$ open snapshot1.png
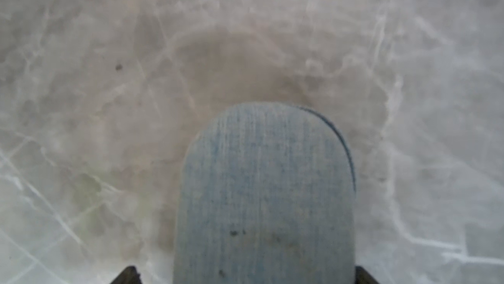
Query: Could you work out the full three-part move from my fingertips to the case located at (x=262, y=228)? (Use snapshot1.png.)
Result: Should be 0.6 cm right, 3.0 cm up and 0.5 cm back.
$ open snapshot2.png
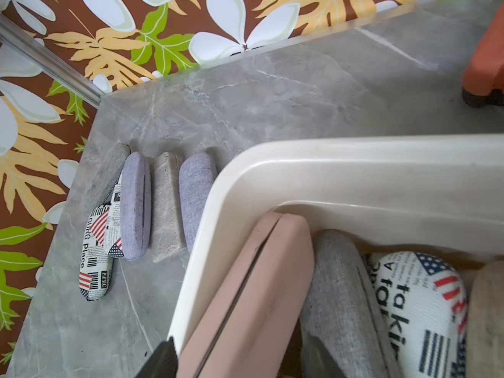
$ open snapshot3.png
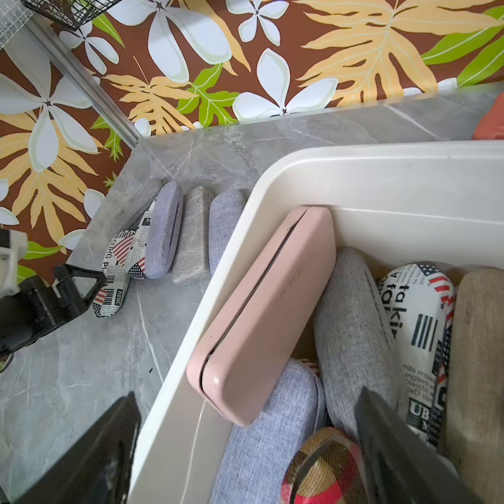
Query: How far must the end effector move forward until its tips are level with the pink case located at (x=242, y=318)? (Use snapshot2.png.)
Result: I'd say 4.4 cm.
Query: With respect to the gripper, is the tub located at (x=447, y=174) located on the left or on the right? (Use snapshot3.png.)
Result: right
